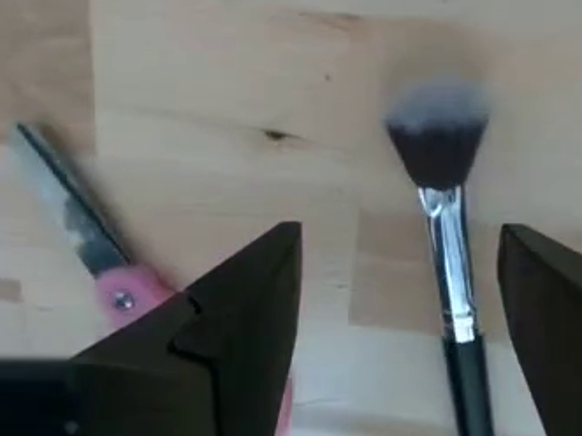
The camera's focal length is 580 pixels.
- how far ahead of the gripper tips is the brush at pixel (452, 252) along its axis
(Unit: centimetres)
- Something like 4.0 centimetres.
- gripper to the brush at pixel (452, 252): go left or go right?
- right
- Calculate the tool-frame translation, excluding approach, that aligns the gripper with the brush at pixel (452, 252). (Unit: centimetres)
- You'd move 1.7 centimetres to the right and 2.5 centimetres down.
